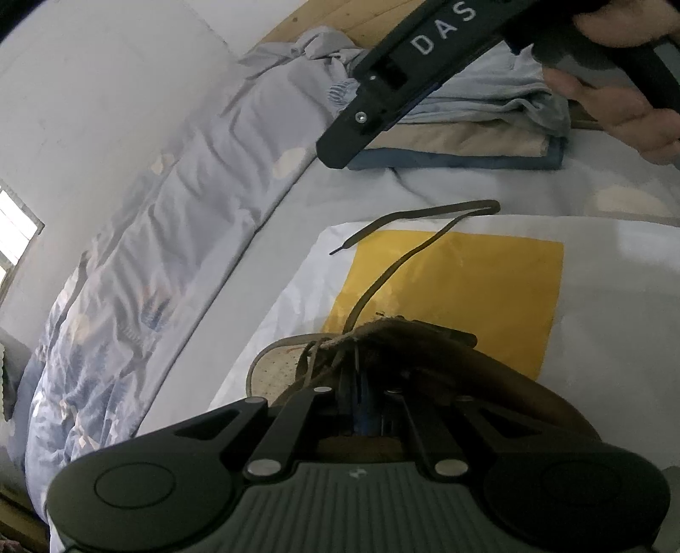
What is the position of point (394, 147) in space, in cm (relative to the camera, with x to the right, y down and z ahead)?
(5.0, -20.2, 39.0)

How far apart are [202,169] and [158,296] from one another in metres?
0.358

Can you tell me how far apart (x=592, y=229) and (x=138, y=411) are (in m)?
0.663

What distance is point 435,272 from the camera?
0.821 ft

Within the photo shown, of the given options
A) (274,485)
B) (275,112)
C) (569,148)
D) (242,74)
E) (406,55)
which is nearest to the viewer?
(274,485)

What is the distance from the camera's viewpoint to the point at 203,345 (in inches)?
17.55

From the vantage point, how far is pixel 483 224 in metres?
0.228

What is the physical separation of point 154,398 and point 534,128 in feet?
2.209

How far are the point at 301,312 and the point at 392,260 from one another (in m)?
0.111

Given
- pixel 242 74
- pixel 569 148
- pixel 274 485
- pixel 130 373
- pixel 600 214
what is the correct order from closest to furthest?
pixel 274 485 < pixel 600 214 < pixel 569 148 < pixel 130 373 < pixel 242 74

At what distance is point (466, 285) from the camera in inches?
9.11

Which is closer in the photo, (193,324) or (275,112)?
(193,324)

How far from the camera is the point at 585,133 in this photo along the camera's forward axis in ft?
0.890

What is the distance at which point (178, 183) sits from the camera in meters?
0.734

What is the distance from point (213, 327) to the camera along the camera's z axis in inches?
18.16

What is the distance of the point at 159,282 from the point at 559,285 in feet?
2.457

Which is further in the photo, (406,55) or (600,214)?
(600,214)

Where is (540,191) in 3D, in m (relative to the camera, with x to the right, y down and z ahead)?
(0.182, -0.106, 0.266)

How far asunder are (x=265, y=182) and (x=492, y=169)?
0.561 meters

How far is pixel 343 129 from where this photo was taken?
0.422ft

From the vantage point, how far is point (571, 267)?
0.182 meters

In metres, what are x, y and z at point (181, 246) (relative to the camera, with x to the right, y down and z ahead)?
(-0.418, -0.125, 0.668)

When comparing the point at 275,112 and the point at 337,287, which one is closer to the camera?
the point at 337,287
